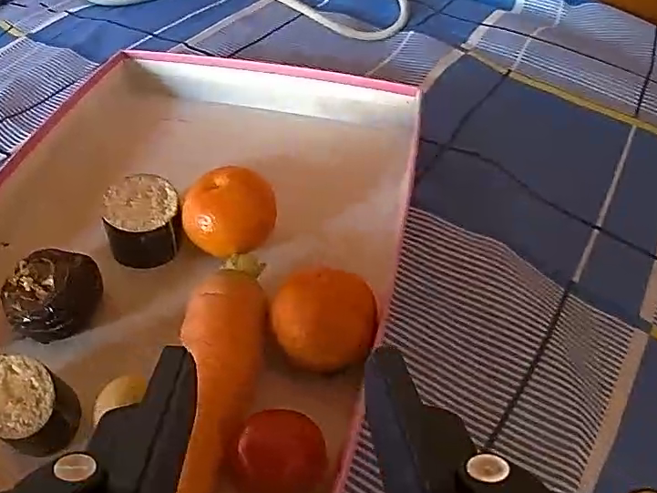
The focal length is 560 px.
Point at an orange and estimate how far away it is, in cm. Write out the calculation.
Pixel: (228, 210)
Endpoints: (183, 223), (274, 199)
Size in pixels = sqrt((274 - 183)^2 + (223 - 199)^2) = 94 px
Physical size: about 3.9 cm
Depth = focal length * physical size / size in pixels = 560 * 3.9 / 94 = 23.2 cm
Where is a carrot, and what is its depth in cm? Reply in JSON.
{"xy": [223, 330], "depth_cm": 18.9}
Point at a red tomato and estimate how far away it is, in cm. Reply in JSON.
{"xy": [279, 461], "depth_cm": 15.8}
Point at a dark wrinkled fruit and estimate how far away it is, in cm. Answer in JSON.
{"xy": [56, 289], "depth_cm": 20.6}
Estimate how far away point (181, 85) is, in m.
0.34
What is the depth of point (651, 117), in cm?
31.2
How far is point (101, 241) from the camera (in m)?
0.26
